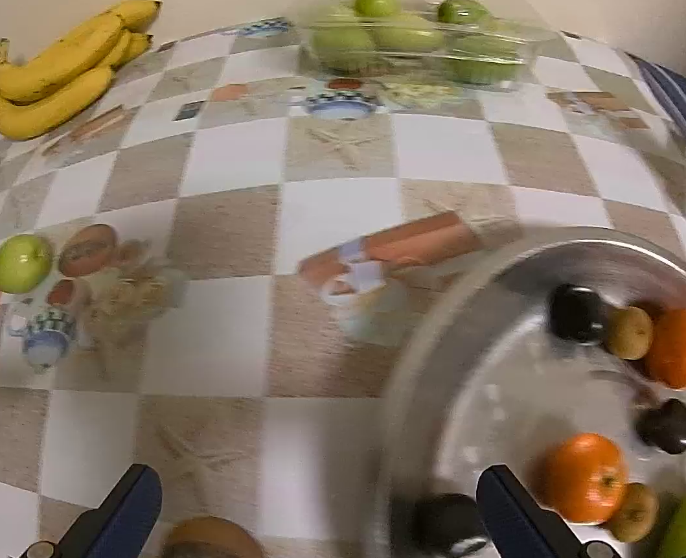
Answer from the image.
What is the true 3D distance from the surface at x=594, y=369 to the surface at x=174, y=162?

28.2cm

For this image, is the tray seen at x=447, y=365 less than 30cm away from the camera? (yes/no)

yes

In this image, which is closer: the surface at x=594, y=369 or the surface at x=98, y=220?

the surface at x=594, y=369

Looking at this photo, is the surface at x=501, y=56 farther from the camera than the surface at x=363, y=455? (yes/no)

yes

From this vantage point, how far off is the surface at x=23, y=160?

29.9cm

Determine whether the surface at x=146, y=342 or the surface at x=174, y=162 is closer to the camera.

the surface at x=146, y=342

